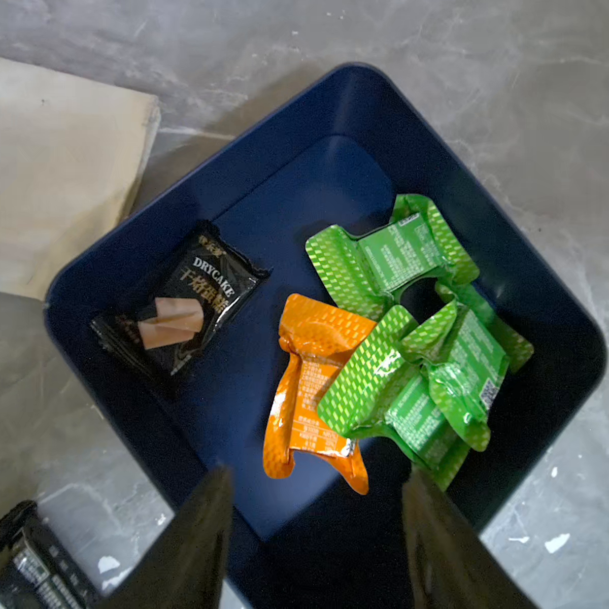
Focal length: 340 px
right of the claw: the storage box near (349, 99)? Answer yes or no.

Yes.

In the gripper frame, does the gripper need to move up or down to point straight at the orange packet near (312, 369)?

down

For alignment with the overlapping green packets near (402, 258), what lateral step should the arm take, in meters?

right by 0.051

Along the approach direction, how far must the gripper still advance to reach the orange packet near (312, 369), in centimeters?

7.9

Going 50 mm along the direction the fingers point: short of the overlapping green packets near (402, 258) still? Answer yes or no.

Yes.

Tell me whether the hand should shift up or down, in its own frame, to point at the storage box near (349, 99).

up

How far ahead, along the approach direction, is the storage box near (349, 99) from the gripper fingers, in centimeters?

15.2

